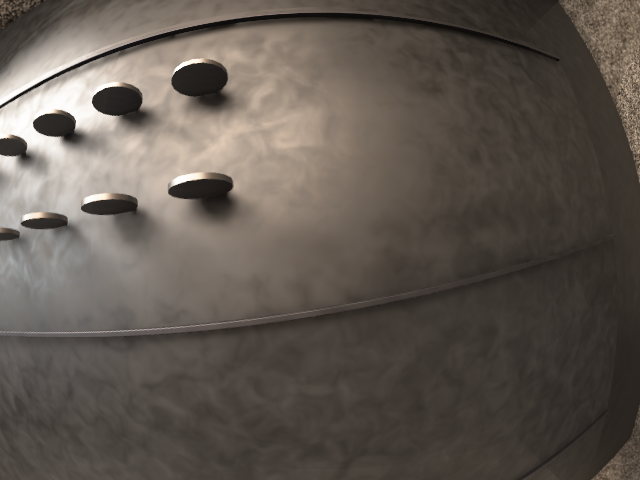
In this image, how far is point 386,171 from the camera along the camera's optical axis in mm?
534

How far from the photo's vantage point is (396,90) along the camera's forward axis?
55.8 cm

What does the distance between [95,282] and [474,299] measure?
0.76 metres

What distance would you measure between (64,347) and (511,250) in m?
1.00

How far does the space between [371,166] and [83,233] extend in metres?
0.59

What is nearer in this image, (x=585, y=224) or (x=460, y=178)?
(x=460, y=178)

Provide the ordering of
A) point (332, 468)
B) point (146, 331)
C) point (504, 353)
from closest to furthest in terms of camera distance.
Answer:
1. point (146, 331)
2. point (332, 468)
3. point (504, 353)

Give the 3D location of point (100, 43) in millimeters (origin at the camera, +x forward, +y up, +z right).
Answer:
(557, 591, -661)

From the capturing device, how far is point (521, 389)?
1.737 ft

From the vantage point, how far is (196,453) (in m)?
0.44

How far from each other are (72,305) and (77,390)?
19.2cm

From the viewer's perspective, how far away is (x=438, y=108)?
1.858 feet

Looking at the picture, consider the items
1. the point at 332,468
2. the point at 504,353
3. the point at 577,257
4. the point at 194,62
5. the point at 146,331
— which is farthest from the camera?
the point at 577,257

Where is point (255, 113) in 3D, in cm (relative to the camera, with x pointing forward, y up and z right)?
(51.6, 24.3, -12.4)

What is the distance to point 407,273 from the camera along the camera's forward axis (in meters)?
0.52

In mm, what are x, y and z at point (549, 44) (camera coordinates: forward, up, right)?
(778, 846, 993)

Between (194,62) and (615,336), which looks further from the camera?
(615,336)

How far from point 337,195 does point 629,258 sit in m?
1.29

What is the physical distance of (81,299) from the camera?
1.439 ft

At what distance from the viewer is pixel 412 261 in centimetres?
52.3

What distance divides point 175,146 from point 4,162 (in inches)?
22.49

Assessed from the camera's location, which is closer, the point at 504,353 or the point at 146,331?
the point at 146,331

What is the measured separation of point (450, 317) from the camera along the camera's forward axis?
52.2 centimetres
